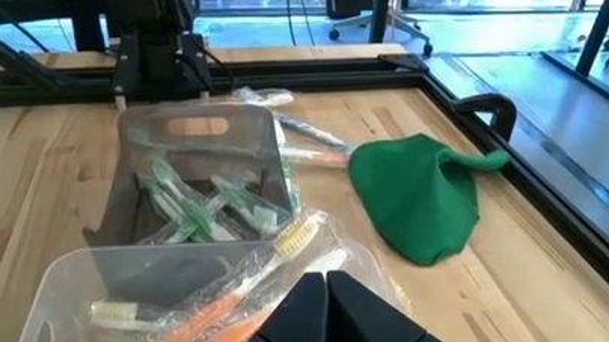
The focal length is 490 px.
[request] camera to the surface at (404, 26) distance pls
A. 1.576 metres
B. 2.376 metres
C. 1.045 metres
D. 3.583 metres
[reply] D
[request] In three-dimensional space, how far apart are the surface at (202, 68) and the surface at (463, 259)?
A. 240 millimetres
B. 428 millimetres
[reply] B
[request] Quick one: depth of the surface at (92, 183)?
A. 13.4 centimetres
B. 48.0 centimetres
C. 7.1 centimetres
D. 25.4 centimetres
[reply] B
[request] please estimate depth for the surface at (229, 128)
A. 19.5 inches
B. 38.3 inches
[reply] A
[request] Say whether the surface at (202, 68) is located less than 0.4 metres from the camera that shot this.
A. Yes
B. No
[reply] B
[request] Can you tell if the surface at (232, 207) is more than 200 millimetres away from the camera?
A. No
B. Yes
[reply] B
